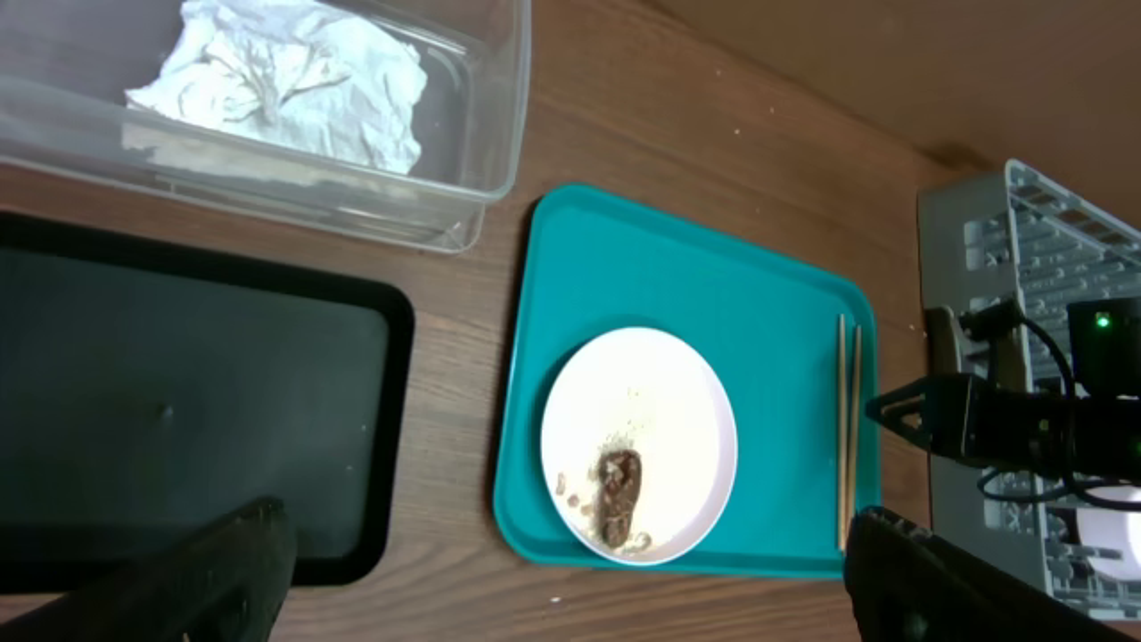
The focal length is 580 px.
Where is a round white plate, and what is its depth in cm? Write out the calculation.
Location: (639, 398)
Edges: (638, 329), (638, 564)
Apparent size = 564 - 329 = 235 px
True size ≈ 18.5 cm
Distance from the camera = focal length × true size / apparent size = 580 × 18.5 / 235 = 45.7 cm
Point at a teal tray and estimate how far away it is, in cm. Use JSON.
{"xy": [628, 266], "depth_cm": 51.3}
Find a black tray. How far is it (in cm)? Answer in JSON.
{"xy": [204, 366], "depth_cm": 35.6}
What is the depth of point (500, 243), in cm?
46.3
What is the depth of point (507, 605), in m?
0.412
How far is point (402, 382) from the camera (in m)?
0.396
